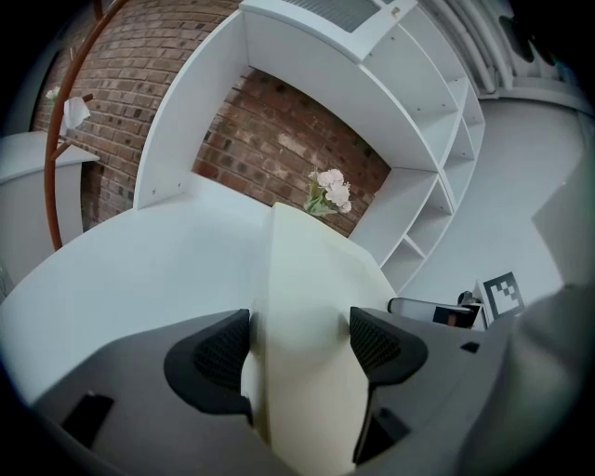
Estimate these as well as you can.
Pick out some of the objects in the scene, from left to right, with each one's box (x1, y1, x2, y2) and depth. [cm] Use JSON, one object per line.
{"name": "pink flower bouquet", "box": [303, 169, 351, 216], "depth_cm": 36.9}
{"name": "white shelf unit", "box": [382, 239, 426, 295], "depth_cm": 58.3}

